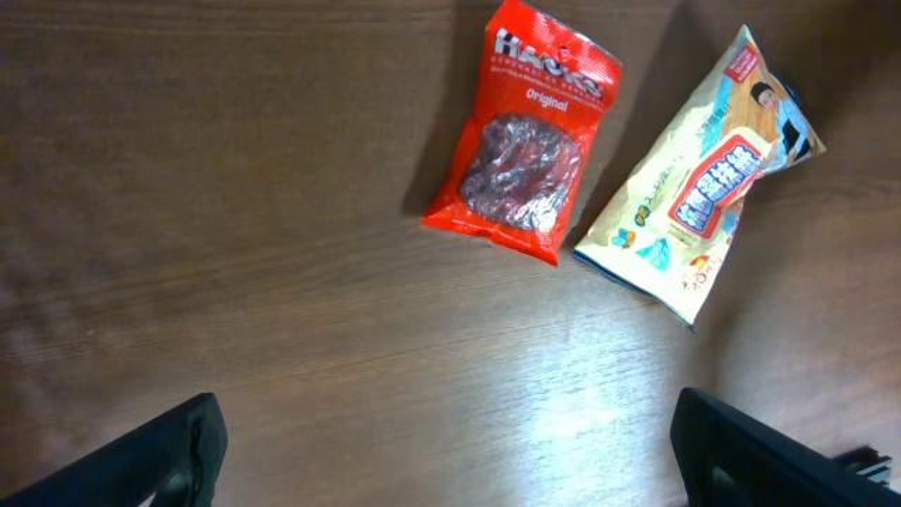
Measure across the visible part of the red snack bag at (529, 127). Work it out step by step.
Actual size ≈ 15.6 cm
Edges: (492, 239), (563, 26)
Size in the image = √((563 − 492)² + (239 − 26)²) = 225 px
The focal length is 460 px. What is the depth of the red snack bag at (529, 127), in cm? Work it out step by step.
Depth = focal length × actual size ÷ size in the image = 460 × 15.6 ÷ 225 = 31.9 cm
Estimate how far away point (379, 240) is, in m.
0.333
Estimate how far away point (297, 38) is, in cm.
29.6
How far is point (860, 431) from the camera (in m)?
0.550
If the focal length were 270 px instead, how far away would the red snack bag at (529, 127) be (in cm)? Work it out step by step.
Depth = focal length × actual size ÷ size in the image = 270 × 15.6 ÷ 225 = 18.7 cm
